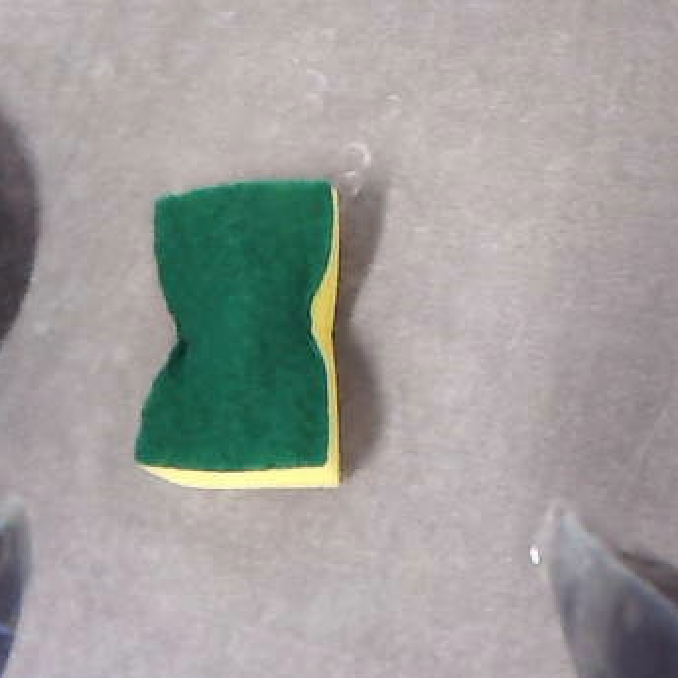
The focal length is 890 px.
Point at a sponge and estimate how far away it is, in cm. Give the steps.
Location: (243, 397)
Endpoints: (237, 184), (237, 487)
Span in pixels = 487 - 184 = 303 px
Actual span ≈ 10.3 cm
Depth = focal length × actual span / span in pixels = 890 × 10.3 / 303 = 30.3 cm
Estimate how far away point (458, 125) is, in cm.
32.9
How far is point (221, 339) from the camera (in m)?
0.297
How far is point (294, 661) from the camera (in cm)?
29.1
